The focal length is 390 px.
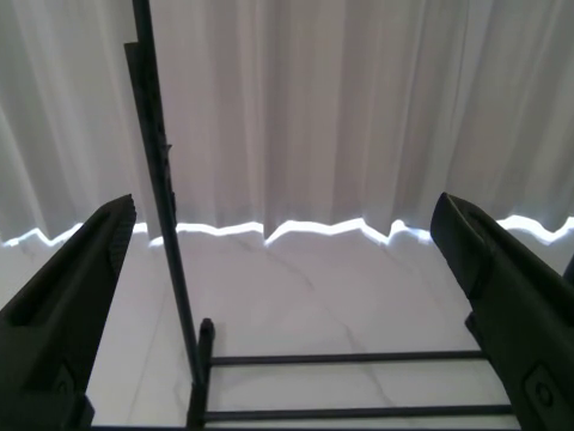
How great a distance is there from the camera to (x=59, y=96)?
3.798 ft

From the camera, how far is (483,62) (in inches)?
45.54

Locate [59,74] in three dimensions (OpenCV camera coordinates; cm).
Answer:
(-69.3, -43.0, 111.8)

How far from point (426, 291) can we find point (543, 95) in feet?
2.276

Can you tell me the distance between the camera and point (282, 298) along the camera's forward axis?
1.143m

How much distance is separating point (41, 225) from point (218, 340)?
2.805 feet

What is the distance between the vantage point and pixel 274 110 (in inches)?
47.76

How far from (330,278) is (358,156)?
0.419 metres

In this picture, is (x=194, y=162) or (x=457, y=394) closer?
(x=457, y=394)

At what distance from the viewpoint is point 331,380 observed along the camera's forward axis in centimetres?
91.0

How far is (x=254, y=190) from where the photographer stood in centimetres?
135.5

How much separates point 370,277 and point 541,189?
0.707 meters

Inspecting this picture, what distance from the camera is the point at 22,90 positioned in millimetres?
1132

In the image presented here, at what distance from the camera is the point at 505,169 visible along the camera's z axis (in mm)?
1361

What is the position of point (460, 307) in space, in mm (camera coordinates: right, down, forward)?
(492, 260, 1133)

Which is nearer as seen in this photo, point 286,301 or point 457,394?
point 457,394

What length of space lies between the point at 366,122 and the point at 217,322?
2.521 ft

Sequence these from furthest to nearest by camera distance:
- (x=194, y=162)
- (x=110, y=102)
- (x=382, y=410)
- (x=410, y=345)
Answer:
(x=194, y=162), (x=110, y=102), (x=410, y=345), (x=382, y=410)

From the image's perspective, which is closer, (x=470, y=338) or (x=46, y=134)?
(x=470, y=338)

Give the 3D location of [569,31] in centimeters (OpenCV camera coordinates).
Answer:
(78.3, -51.1, 113.4)

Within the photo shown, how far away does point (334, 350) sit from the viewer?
3.247 ft

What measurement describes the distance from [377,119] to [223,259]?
2.209 feet

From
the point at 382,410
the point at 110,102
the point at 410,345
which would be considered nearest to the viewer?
the point at 382,410
